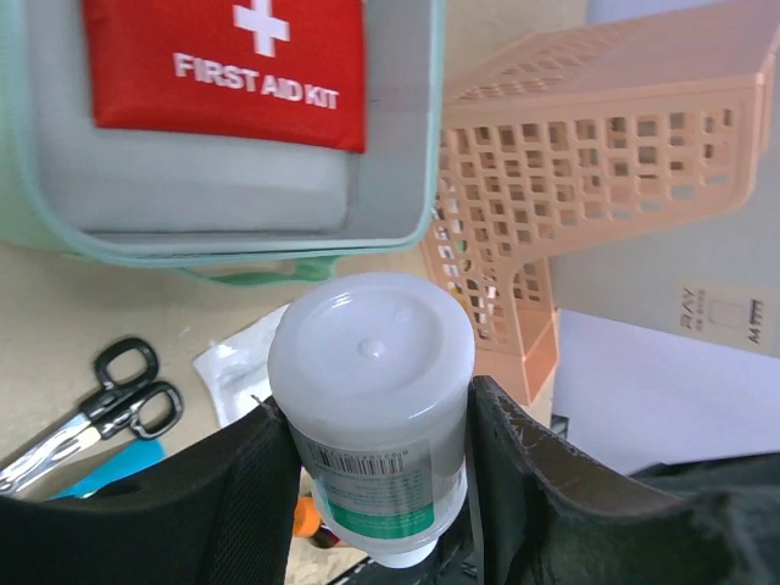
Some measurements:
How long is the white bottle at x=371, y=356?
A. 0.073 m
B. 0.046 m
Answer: A
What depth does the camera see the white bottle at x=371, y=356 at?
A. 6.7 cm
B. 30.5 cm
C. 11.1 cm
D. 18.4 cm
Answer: C
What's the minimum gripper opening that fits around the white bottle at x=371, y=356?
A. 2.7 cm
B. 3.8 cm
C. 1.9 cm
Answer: B
